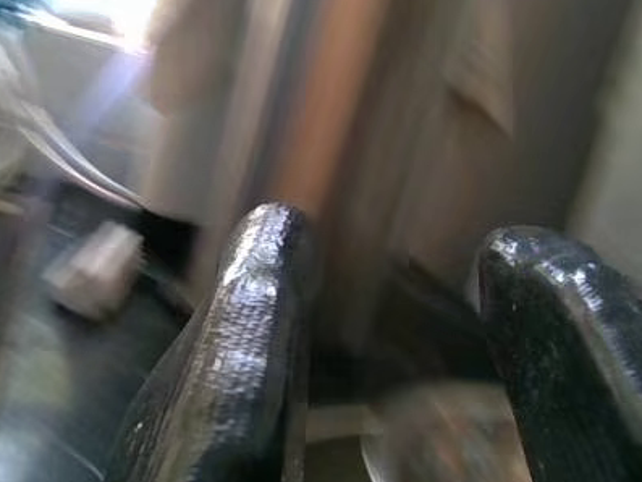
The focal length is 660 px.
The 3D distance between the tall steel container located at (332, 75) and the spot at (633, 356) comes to 28 centimetres.
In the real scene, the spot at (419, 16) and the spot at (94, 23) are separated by 31 centimetres, point to point.
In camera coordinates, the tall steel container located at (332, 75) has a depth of 33 centimetres.
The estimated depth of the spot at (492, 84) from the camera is 49 centimetres.
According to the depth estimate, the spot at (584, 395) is 7 centimetres from the camera.
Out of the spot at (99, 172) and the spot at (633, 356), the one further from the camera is the spot at (99, 172).
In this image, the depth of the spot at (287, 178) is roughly 34 centimetres.
